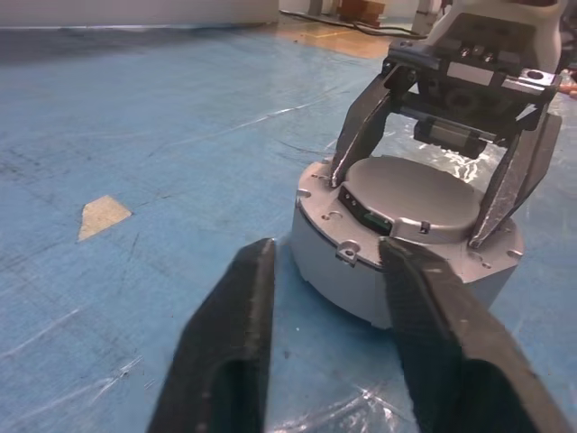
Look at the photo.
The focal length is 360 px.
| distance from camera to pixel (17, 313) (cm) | 13 |
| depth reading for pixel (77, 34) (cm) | 50 |
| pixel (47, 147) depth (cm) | 23 |
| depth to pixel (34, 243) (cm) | 16 |
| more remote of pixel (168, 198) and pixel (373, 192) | pixel (168, 198) |
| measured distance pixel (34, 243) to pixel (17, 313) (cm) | 4 |
